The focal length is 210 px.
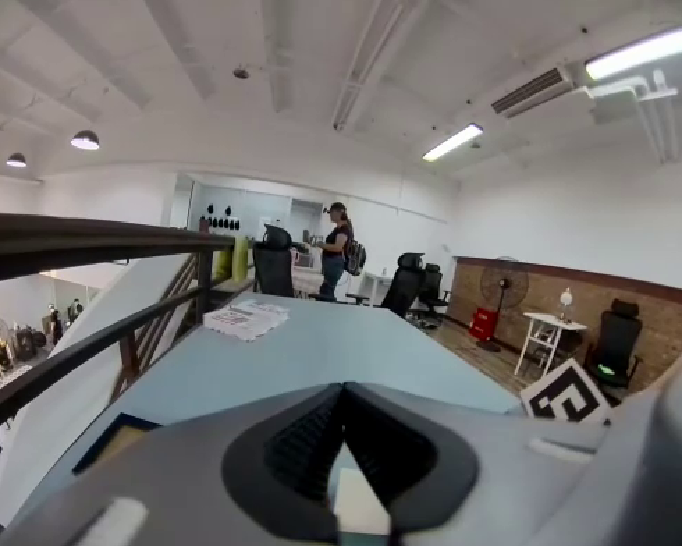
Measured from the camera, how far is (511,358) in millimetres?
2351

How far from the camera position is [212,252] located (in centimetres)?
81.9

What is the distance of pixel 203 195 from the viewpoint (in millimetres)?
4397

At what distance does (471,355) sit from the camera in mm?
2387

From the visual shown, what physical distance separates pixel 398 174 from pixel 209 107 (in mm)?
3778

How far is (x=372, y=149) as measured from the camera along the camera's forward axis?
11.941ft

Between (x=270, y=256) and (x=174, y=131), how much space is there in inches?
149.41

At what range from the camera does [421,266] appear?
1653mm

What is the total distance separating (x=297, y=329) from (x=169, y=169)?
13.837 ft

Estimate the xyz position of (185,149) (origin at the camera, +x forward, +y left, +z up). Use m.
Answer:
(2.888, 2.722, 2.229)

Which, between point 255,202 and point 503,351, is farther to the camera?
point 255,202

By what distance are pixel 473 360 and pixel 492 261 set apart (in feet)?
6.297

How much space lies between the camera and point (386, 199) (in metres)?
3.805

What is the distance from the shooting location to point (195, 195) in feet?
13.956

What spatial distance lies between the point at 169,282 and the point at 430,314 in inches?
179.47

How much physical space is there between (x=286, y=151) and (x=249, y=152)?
62.9 cm

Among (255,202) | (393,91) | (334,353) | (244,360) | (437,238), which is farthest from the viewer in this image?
(255,202)

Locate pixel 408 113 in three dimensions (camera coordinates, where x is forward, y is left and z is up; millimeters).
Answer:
(2739, -1052, 2471)

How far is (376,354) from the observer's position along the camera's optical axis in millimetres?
559

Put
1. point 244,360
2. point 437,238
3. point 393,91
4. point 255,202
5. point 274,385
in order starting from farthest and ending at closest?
point 255,202 → point 437,238 → point 393,91 → point 244,360 → point 274,385

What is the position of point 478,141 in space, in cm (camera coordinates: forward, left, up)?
(270.0, -217.7, 210.3)

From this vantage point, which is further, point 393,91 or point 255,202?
point 255,202

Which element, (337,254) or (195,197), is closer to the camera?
(337,254)
